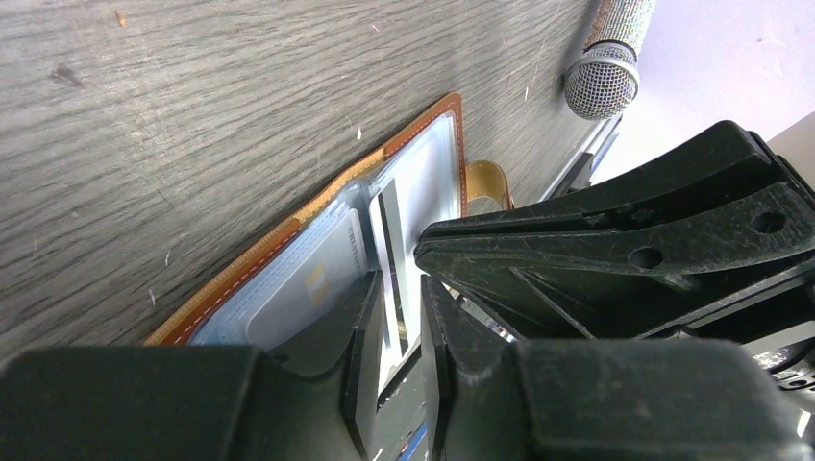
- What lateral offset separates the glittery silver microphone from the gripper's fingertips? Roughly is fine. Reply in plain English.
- Taken left-right from the claw, the glittery silver microphone is located 14cm right.
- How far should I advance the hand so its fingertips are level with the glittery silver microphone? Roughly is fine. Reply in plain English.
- Looking down the gripper's axis, the fingertips are behind the glittery silver microphone by 18cm.
